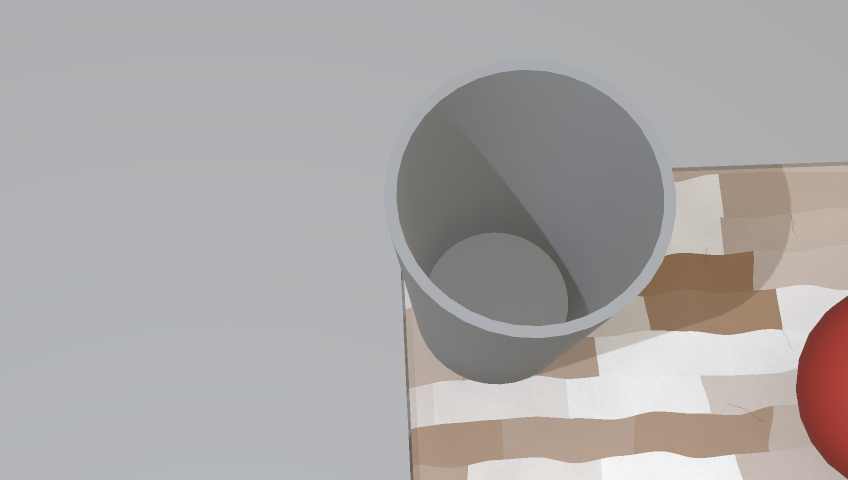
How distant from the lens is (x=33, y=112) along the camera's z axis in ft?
4.891

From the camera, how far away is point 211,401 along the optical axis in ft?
4.670

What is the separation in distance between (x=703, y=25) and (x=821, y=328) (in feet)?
3.577

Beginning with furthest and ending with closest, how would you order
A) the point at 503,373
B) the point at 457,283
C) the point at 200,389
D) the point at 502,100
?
the point at 200,389
the point at 457,283
the point at 503,373
the point at 502,100

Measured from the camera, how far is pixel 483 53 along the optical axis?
1.522 metres

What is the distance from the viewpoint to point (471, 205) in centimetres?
49.6

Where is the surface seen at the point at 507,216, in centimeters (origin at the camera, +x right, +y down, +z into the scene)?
(2.6, -0.7, 50.8)

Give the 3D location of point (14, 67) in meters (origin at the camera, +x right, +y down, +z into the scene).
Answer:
(-0.374, -0.157, 1.502)

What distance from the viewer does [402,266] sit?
41.5cm

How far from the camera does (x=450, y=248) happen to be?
20.42 inches

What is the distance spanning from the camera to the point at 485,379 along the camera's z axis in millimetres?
500

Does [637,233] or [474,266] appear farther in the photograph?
[474,266]

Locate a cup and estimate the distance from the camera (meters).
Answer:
(525,214), 0.504 meters

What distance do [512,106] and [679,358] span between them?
121 mm

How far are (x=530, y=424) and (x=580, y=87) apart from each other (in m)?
0.130

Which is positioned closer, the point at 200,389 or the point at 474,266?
the point at 474,266

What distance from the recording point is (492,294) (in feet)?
1.690

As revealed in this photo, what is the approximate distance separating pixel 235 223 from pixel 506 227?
38.27 inches
